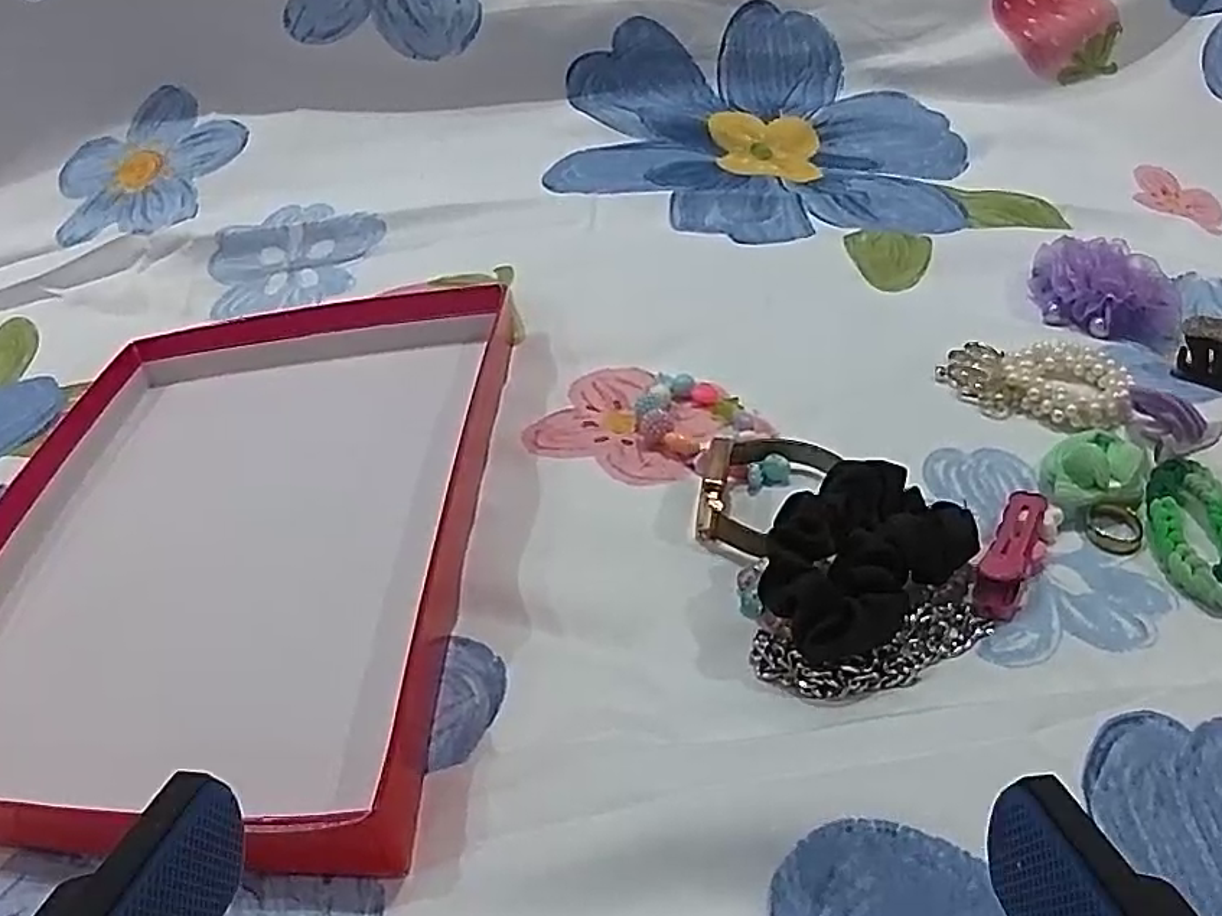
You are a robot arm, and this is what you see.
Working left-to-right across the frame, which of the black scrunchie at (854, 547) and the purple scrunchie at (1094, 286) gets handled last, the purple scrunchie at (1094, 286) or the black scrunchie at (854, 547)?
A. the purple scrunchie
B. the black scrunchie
A
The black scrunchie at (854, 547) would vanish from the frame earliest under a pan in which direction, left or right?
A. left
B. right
A
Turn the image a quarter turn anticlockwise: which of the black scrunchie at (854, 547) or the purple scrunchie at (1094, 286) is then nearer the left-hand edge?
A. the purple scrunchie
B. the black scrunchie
A
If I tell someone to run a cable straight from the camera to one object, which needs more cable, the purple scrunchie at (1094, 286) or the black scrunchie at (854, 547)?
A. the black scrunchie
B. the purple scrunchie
B
